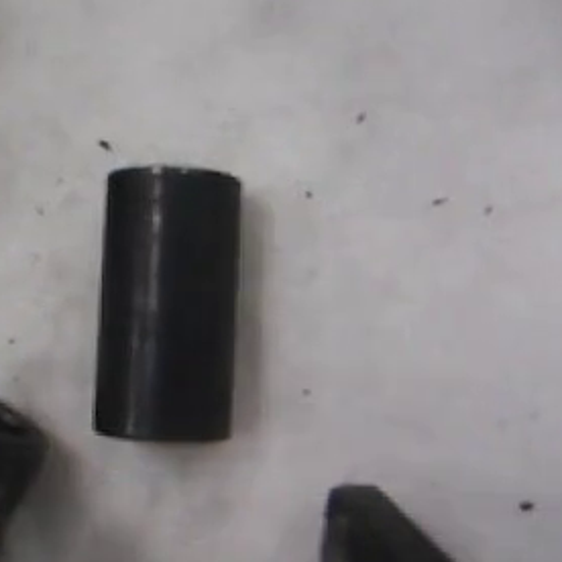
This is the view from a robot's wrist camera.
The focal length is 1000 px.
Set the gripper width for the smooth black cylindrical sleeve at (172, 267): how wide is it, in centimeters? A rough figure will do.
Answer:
2 cm
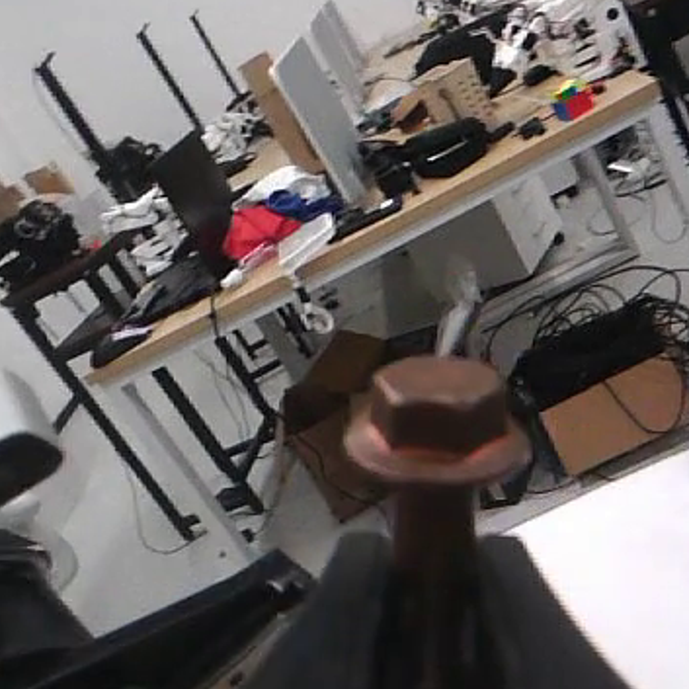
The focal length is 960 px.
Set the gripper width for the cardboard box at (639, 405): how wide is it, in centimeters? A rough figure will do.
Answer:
16 cm
